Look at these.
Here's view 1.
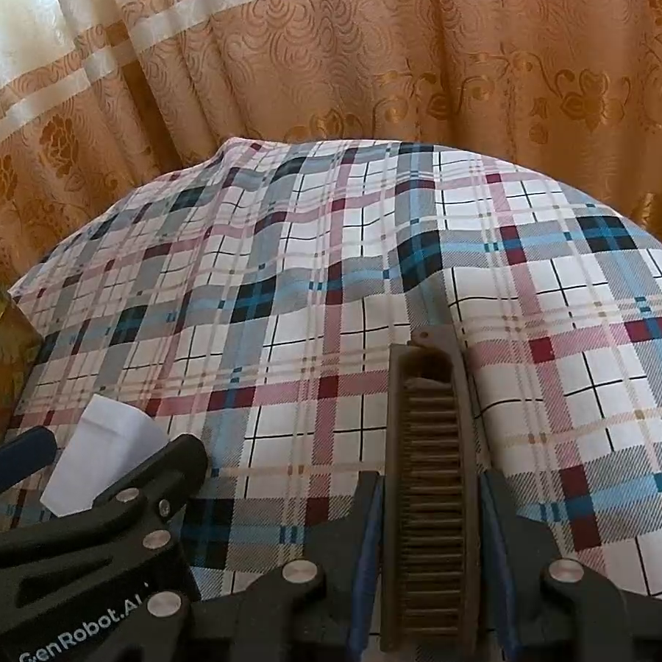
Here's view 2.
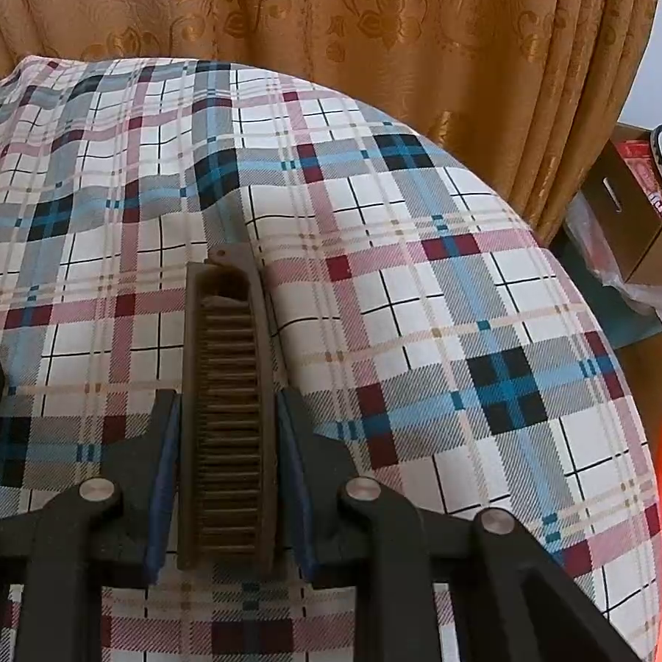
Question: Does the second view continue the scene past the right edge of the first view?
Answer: Yes

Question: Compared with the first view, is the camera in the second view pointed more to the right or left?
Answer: Right

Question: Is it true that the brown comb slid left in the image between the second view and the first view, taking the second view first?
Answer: No

